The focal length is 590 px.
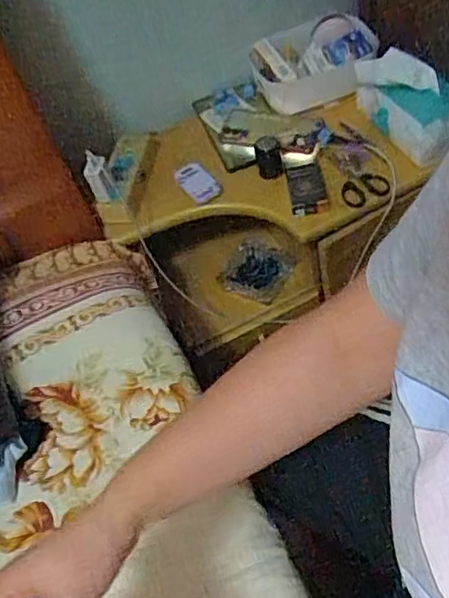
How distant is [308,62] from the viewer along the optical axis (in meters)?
1.059

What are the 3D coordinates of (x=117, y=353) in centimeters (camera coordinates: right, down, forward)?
(-12.9, 6.8, 73.9)

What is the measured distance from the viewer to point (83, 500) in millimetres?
646

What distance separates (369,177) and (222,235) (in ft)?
0.973

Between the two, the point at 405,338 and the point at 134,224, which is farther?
the point at 134,224

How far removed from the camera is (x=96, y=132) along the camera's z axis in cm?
104.8

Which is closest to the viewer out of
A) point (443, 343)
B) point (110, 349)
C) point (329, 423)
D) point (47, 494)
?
point (443, 343)

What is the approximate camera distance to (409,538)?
0.962 ft

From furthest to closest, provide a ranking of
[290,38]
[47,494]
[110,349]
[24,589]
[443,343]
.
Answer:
[290,38] > [110,349] > [47,494] > [24,589] > [443,343]

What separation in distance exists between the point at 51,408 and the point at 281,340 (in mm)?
397

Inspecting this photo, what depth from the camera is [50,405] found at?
72.2cm

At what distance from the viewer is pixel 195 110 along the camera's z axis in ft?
3.638

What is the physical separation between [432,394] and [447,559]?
8.3 centimetres

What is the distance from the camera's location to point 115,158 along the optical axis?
969 mm

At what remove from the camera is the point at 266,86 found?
0.985m

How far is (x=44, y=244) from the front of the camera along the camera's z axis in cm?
89.0

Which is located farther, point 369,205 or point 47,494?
point 369,205

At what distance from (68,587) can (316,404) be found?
0.657 feet

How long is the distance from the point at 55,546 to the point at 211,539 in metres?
0.247

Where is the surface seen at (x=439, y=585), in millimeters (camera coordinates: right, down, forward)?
(108, 144, 277)

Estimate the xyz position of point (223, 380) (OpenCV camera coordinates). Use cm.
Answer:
(0.0, 6.0, 42.6)

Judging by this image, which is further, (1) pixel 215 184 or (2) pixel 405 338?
(1) pixel 215 184

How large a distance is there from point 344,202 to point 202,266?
0.275 meters
